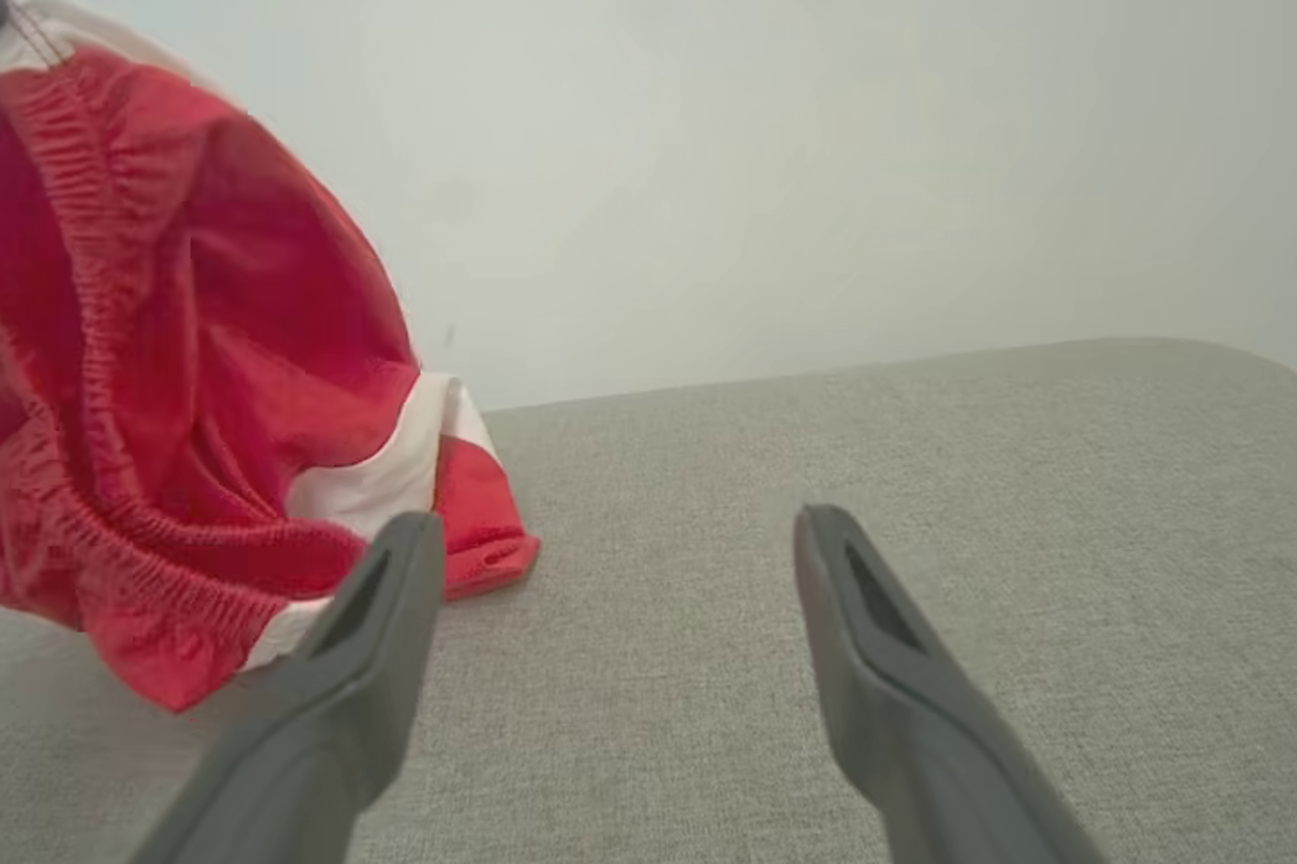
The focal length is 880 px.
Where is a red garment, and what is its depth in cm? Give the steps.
Location: (167, 421)
Edge pixels: (31, 609), (286, 153)
Size in pixels = √((286 − 31)² + (609 − 153)²) = 522 px
Real size ≈ 14.5 cm
Depth = focal length × real size / size in pixels = 880 × 14.5 / 522 = 24.4 cm
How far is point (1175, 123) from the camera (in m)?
0.591
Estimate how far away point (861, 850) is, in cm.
22.4
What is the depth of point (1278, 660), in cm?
26.4
